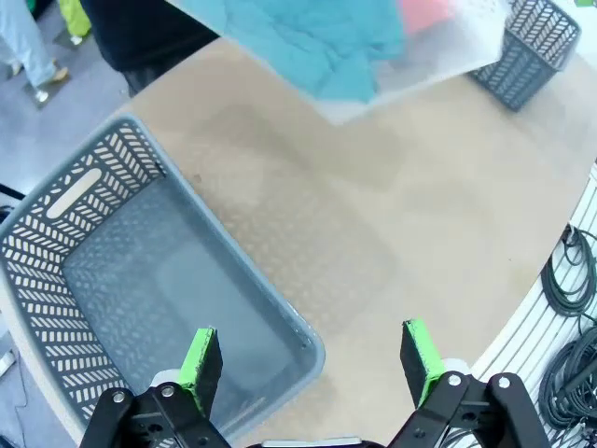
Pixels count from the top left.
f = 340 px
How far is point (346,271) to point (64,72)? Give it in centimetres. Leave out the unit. 205.4
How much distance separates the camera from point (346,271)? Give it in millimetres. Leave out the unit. 383
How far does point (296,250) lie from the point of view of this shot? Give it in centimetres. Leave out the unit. 39.0
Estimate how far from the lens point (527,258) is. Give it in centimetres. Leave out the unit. 38.6
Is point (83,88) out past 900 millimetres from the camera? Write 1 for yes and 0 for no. 1
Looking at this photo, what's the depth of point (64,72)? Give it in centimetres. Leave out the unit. 152.0
